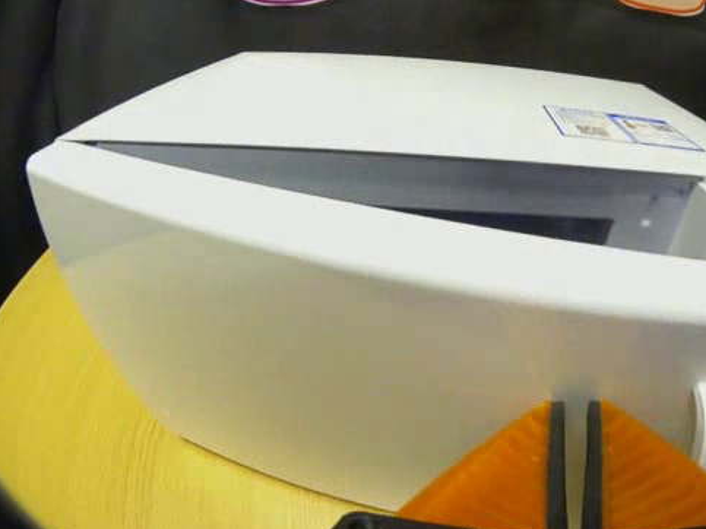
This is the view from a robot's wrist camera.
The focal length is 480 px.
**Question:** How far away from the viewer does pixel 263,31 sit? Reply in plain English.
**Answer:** The camera sees pixel 263,31 at a depth of 0.551 metres.

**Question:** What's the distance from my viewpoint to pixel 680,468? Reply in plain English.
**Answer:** Looking through the camera, pixel 680,468 is about 0.084 metres away.

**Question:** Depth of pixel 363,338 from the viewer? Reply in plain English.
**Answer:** Along the camera's viewing axis, pixel 363,338 is 0.141 metres out.

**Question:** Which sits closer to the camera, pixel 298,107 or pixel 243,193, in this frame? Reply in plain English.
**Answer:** Checking pixel 298,107 against pixel 243,193, the one with less depth is pixel 243,193.

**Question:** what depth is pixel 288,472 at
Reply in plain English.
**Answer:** The range from the camera to pixel 288,472 is 0.245 metres.

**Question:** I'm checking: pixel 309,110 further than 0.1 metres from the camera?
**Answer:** Yes

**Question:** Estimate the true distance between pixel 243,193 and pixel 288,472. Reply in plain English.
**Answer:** Pixel 243,193 and pixel 288,472 sit about 0.183 metres from each other.

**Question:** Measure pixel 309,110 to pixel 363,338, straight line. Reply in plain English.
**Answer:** As the crow flies, pixel 309,110 to pixel 363,338 is 0.146 metres.

